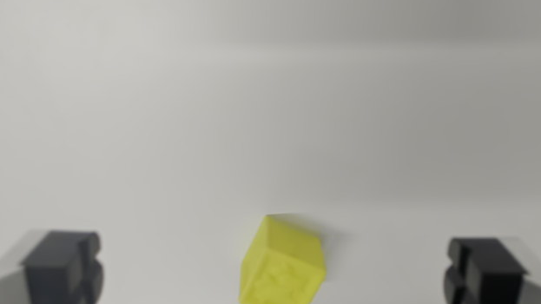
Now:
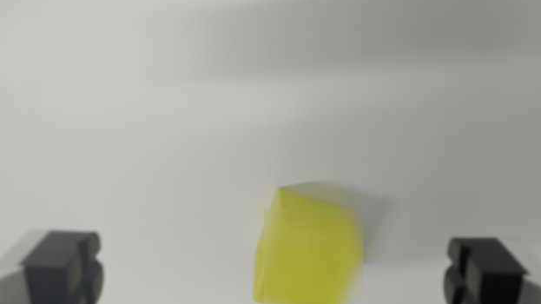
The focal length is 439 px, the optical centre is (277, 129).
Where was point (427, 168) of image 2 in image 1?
[383, 211]
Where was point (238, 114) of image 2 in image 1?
[241, 155]
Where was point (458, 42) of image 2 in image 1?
[416, 121]
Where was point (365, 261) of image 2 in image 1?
[327, 278]
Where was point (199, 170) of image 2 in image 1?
[205, 195]
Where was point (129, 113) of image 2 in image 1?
[156, 146]
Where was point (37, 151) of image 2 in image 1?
[77, 168]
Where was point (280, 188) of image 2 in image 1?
[267, 216]
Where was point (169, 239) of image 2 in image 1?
[173, 247]
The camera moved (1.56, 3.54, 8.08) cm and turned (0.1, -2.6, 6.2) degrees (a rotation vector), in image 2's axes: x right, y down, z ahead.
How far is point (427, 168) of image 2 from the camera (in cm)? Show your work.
Same point in image 1: (383, 211)
Lens distortion: small
Corrected for the turn = (383, 211) rotated by (-0.1, 2.6, -6.2) degrees = (413, 200)
Parallax in y = 200 − 168 = 32 px
Pixels from centre = 200 − 129 = 71 px
Depth = (focal length × move down − pixels from centre × move ahead) / parallax = (439 × 3.54 − 71 × 8.08) / 32 = (1554.06 − 573.68) / 32 = 980.38 / 32 = 30.6 cm
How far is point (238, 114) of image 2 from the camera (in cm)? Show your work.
Same point in image 1: (241, 155)
Lens distortion: small
Corrected for the turn = (241, 155) rotated by (-0.1, 2.6, -6.2) degrees = (264, 158)
Parallax in y = 158 − 114 = 44 px
Pixels from centre = 158 − 129 = 29 px
Depth = (focal length × move down − pixels from centre × move ahead) / parallax = (439 × 3.54 − 29 × 8.08) / 44 = (1554.06 − 234.32) / 44 = 1319.74 / 44 = 30.0 cm
